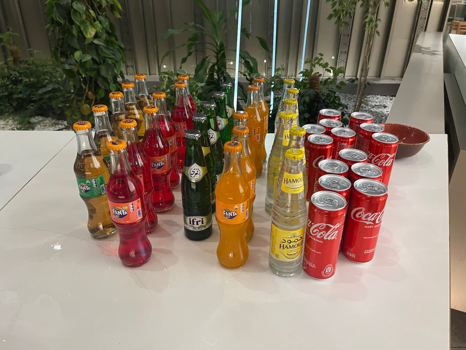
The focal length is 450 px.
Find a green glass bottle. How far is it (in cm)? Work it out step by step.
Position in the image: (195, 190)
Endpoints: (192, 130), (198, 240)
Size in pixels = √((198 − 192)² + (240 − 130)²) = 110 px
Real size ≈ 20.3 cm
Distance = focal length × real size / size in pixels = 450 × 20.3 / 110 = 83.0 cm
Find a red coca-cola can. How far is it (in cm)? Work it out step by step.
Position in the image: (324, 234)
Endpoints: (317, 278), (329, 192)
Size in pixels = √((329 − 317)² + (278 − 192)²) = 87 px
Real size ≈ 14.1 cm
Distance = focal length × real size / size in pixels = 450 × 14.1 / 87 = 72.9 cm
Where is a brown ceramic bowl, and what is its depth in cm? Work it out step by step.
Position in the image: (407, 138)
Endpoints: (381, 123), (422, 148)
Size in pixels = √((422 − 381)² + (148 − 123)²) = 48 px
Real size ≈ 12.4 cm
Distance = focal length × real size / size in pixels = 450 × 12.4 / 48 = 116.2 cm
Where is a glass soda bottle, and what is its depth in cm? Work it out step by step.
Position in the image: (232, 209)
Endpoints: (232, 141), (232, 268)
Size in pixels = 268 − 141 = 127 px
Real size ≈ 21.4 cm
Distance = focal length × real size / size in pixels = 450 × 21.4 / 127 = 75.8 cm
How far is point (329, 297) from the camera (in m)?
0.740
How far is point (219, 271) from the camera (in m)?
0.793
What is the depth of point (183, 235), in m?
0.881
